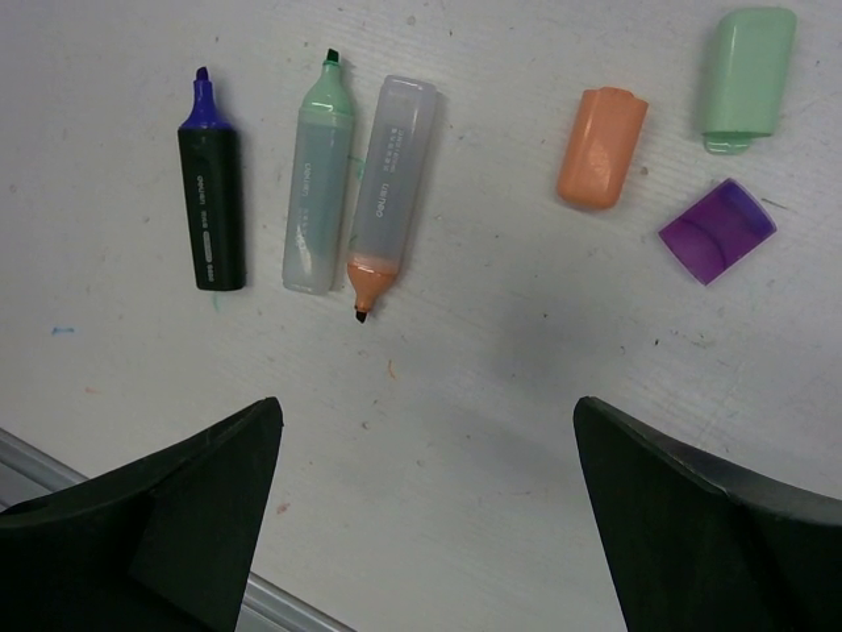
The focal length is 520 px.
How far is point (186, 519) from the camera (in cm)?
9.0
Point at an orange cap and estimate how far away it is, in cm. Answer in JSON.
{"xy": [609, 119], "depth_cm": 18.3}
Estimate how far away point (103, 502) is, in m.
0.074
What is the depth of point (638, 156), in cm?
19.9
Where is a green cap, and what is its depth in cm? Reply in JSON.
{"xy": [753, 42], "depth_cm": 16.9}
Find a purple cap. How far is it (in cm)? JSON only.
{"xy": [726, 224], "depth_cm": 18.4}
